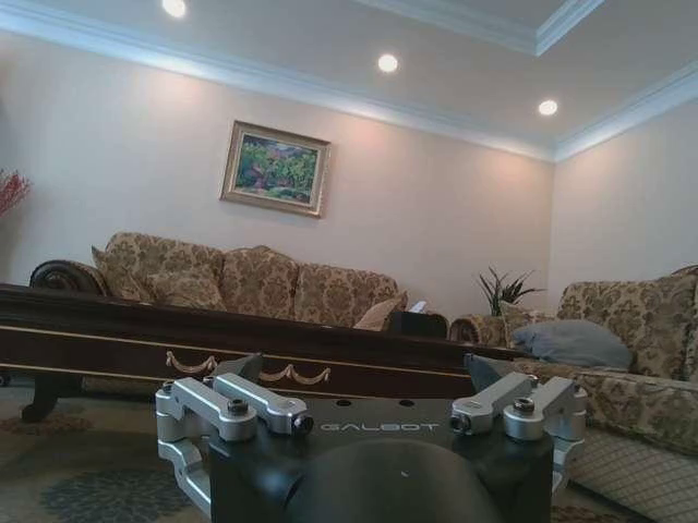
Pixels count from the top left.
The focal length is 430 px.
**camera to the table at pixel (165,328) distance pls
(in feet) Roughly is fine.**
The z-distance from the camera to the table at pixel (165,328) is 4 ft.

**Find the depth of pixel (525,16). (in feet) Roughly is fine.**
Relative to the camera, pixel (525,16) sits at a depth of 9 ft.

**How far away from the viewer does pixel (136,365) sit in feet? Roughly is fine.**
Pixel (136,365) is at a depth of 4 ft.

